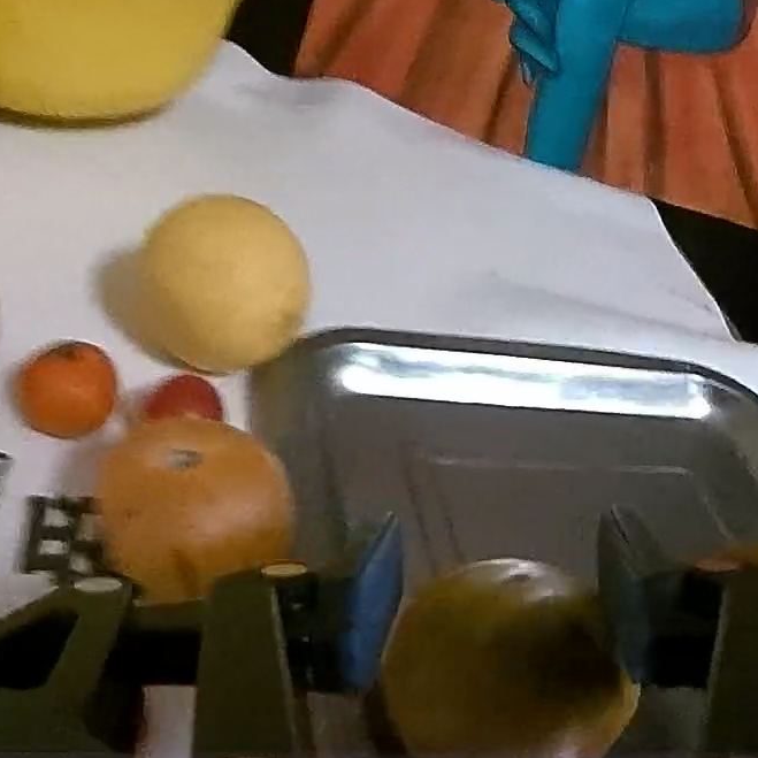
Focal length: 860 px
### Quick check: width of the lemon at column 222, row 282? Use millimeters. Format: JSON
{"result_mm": 52}

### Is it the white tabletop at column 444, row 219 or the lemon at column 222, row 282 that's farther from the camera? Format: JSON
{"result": "white tabletop"}

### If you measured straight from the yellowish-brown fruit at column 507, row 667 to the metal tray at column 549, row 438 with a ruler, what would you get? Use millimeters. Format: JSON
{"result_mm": 170}

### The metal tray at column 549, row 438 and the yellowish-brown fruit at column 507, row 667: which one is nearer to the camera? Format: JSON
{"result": "yellowish-brown fruit"}

